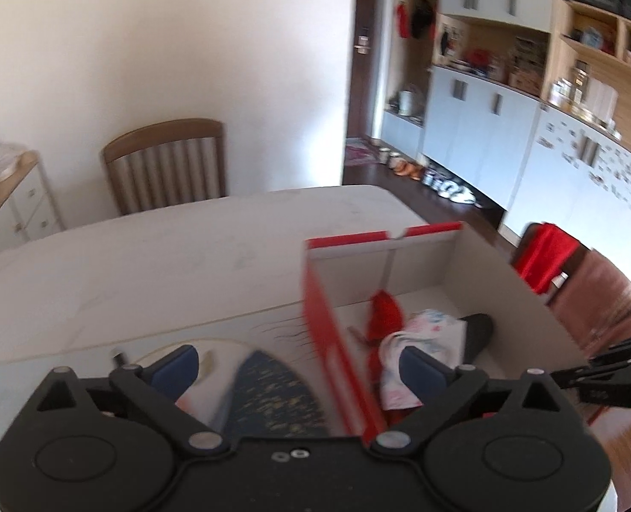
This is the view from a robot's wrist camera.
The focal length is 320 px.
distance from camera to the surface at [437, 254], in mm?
382
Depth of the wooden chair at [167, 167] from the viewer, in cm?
104.6
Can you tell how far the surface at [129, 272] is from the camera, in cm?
41.3
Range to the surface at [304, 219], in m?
0.534
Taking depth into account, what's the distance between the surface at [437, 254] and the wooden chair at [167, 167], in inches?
39.9
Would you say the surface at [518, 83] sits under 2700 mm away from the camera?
yes
